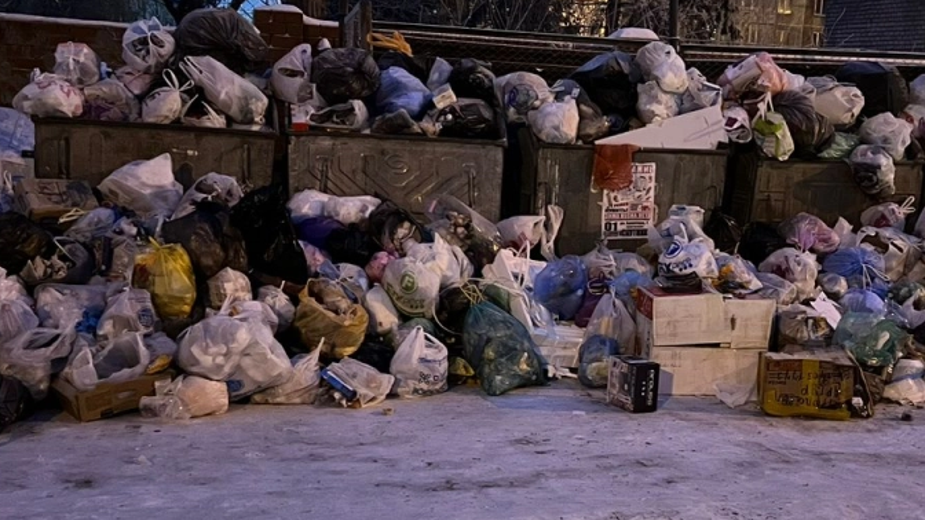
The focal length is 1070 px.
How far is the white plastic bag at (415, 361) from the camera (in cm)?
548.0
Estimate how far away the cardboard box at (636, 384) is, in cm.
527.3
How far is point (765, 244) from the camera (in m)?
7.06
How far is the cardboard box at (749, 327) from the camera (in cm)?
567.2
